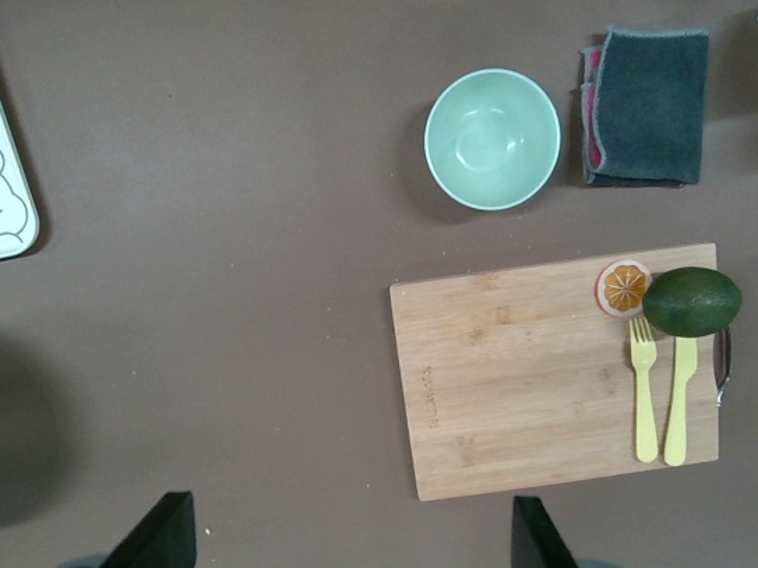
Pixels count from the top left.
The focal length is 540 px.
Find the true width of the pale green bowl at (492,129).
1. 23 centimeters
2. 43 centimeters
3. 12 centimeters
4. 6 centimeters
3.
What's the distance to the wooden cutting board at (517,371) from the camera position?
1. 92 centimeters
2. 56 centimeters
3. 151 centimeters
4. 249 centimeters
2.
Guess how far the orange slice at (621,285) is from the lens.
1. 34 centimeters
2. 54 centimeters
2.
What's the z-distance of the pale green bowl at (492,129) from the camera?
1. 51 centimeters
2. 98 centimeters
1.
